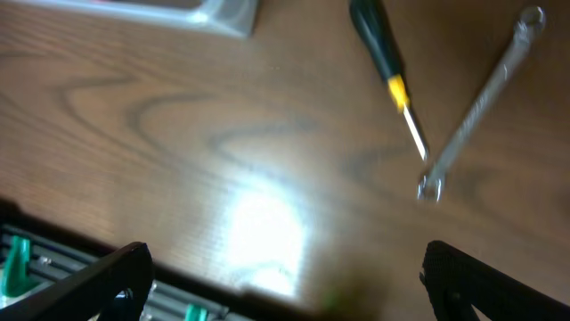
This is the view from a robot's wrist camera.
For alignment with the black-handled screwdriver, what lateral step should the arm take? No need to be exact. Right by 3 inches.
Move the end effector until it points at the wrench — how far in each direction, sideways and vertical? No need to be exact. Right by 7 inches and up by 3 inches.
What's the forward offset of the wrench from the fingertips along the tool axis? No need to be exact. Approximately 7 inches.
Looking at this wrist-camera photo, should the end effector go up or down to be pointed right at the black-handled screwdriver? Up.
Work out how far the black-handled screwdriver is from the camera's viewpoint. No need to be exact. Approximately 9 inches.
